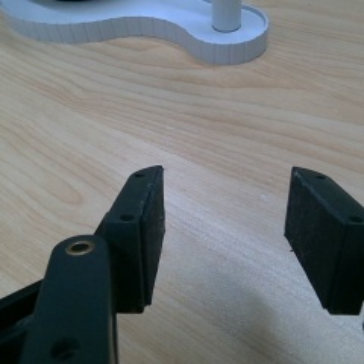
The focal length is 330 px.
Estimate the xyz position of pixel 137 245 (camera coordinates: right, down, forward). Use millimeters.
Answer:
(-10, 14, 74)

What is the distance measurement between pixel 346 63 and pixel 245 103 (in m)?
0.082

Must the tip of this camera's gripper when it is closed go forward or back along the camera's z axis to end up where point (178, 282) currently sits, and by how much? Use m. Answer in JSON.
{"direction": "forward", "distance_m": 0.021}

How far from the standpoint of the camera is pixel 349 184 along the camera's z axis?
0.506 ft

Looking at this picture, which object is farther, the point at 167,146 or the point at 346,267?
the point at 167,146

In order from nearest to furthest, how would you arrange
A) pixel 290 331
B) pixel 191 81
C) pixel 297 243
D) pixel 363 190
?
1. pixel 297 243
2. pixel 290 331
3. pixel 363 190
4. pixel 191 81

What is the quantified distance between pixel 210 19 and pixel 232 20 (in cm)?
2.2

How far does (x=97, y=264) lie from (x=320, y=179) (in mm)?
64

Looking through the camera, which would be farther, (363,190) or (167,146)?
(167,146)

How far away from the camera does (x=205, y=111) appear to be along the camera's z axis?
0.194 meters

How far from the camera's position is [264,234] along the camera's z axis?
0.142 metres

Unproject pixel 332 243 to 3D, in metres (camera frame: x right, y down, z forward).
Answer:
(0.035, 0.014, 0.074)

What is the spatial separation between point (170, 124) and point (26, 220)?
89 millimetres

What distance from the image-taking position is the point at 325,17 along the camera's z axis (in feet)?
0.831

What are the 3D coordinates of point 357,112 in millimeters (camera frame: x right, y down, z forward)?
(101, -40, 184)

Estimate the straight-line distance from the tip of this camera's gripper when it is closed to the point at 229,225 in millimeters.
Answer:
37

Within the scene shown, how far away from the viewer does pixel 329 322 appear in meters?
0.118

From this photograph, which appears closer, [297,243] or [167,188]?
[297,243]

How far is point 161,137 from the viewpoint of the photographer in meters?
0.184

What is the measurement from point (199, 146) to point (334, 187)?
0.321ft

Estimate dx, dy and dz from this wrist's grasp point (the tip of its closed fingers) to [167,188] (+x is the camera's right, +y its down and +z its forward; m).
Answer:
(-0.022, -0.003, 0.050)

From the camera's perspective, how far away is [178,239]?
0.473ft

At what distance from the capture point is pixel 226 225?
0.480ft

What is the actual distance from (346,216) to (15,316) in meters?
0.073

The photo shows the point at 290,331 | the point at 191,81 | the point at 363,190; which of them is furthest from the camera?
the point at 191,81

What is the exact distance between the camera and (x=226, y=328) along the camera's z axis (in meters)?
0.120

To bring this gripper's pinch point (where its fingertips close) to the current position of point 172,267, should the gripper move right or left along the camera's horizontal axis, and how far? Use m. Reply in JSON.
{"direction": "left", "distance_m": 0.019}
